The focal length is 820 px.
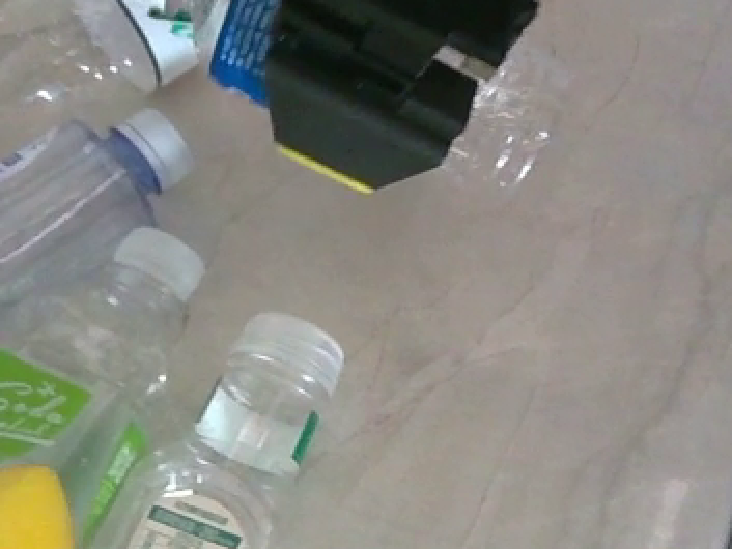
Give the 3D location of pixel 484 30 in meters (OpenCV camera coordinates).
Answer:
(0.032, -0.067, 0.218)

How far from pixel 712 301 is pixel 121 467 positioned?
0.265 metres

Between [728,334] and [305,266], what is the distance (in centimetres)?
19.9

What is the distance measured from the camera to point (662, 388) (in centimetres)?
35.6

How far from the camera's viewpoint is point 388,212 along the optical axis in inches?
14.98

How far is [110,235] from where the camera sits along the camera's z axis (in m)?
0.333

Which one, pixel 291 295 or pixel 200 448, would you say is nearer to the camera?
pixel 200 448

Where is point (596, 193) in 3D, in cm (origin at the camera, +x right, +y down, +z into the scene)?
(11.5, -4.0, 39.5)

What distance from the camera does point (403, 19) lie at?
21.1cm

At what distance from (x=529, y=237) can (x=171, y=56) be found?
18.2 cm

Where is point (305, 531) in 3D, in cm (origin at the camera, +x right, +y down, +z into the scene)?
(-2.2, 9.7, 32.2)

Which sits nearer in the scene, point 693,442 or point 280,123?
point 280,123

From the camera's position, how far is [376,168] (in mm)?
259

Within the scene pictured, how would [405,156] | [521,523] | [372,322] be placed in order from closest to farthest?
1. [405,156]
2. [521,523]
3. [372,322]

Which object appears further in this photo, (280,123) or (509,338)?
(509,338)

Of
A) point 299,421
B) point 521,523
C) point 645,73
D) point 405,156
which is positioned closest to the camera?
point 405,156

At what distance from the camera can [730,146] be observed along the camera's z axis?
41.5 cm

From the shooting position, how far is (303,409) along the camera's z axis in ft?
0.987

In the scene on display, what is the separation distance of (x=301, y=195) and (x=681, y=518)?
0.711 ft

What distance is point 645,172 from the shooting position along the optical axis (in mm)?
403

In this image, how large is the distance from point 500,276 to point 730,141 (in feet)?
0.523

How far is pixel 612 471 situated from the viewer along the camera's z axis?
339mm

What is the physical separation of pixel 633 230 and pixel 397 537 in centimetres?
18.2
